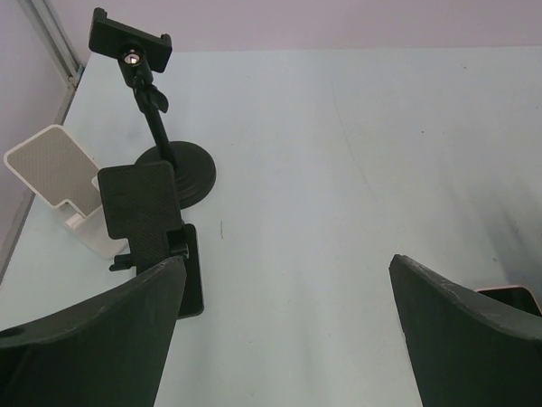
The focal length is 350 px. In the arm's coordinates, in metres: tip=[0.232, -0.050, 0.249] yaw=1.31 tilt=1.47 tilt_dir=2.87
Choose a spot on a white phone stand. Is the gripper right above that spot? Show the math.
White phone stand: pixel (57, 176)
Where the gripper would land: (285, 368)
Offset right in the picture ≈ -0.241 m
Offset up in the picture ≈ 0.172 m
Picture right, in the arm's axes = (cos(yaw), sin(yaw)) = (cos(1.31), sin(1.31)) = (0.258, 0.966)
Picture up, in the arm's axes = (-sin(yaw), cos(yaw)) = (-0.966, 0.258)
Move = offset right × picture right + offset up × picture up = -0.241 × (0.258, 0.966) + 0.172 × (-0.966, 0.258) = (-0.228, -0.188) m
Goal = tip + move = (0.232, -0.050) + (-0.228, -0.188) = (0.004, -0.238) m
Length of the move = √((-0.228)² + (-0.188)²) = 0.296 m
Lined up (within 0.02 m)? 0.296 ≥ 0.02, so no
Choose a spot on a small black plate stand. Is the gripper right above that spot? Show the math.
Small black plate stand: pixel (136, 211)
Where the gripper would land: (285, 368)
Offset right in the picture ≈ -0.142 m
Offset up in the picture ≈ 0.120 m
Picture right, in the arm's axes = (cos(yaw), sin(yaw)) = (cos(1.31), sin(1.31)) = (0.258, 0.966)
Picture up, in the arm's axes = (-sin(yaw), cos(yaw)) = (-0.966, 0.258)
Move = offset right × picture right + offset up × picture up = -0.142 × (0.258, 0.966) + 0.120 × (-0.966, 0.258) = (-0.153, -0.106) m
Goal = tip + move = (0.232, -0.050) + (-0.153, -0.106) = (0.079, -0.156) m
Length of the move = √((-0.153)² + (-0.106)²) = 0.186 m
Lined up (within 0.02 m)? 0.186 ≥ 0.02, so no
